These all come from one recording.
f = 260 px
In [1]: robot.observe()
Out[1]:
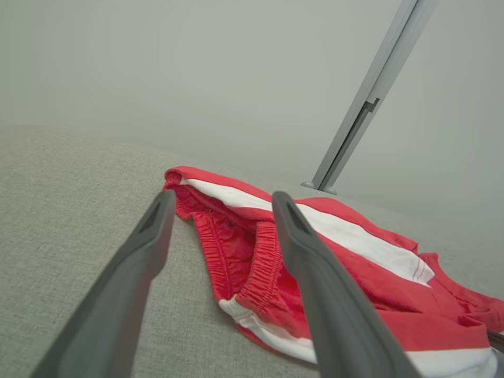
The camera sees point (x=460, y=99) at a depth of 63.1 cm.
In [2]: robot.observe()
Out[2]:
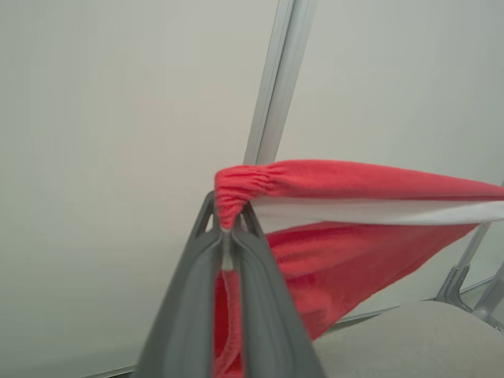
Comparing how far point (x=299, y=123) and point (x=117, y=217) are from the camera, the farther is point (x=299, y=123).
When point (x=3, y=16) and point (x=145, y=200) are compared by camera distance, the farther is point (x=145, y=200).
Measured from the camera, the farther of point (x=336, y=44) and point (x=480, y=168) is point (x=480, y=168).
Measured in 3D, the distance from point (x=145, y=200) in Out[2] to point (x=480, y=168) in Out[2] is 94.1 cm.
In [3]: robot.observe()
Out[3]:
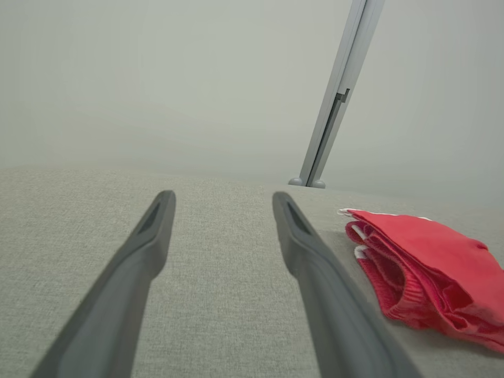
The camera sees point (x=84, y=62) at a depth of 57.0 cm.
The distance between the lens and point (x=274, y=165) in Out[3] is 74.3 cm.
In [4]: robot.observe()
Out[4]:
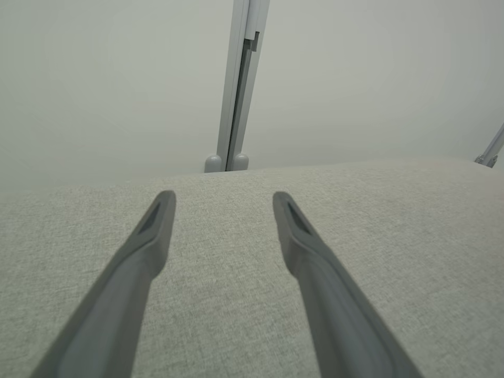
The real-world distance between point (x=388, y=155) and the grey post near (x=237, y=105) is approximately 53.3 cm.
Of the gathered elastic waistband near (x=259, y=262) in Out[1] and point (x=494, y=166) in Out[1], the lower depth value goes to the gathered elastic waistband near (x=259, y=262) in Out[1].
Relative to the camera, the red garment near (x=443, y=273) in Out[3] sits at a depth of 20.9 cm.
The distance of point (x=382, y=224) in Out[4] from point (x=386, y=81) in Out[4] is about 55.6 cm.
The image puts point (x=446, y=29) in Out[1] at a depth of 55.7 cm.
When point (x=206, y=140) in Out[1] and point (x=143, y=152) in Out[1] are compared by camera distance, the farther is point (x=206, y=140) in Out[1].
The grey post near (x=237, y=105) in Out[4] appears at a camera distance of 55.9 cm.
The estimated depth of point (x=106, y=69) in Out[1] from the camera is 60.2 cm.
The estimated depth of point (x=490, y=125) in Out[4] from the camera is 93.7 cm.
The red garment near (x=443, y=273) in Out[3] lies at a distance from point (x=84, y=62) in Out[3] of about 75.9 cm.
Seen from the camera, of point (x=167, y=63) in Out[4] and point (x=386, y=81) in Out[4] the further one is point (x=386, y=81) in Out[4].
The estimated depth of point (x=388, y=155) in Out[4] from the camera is 82.4 cm.
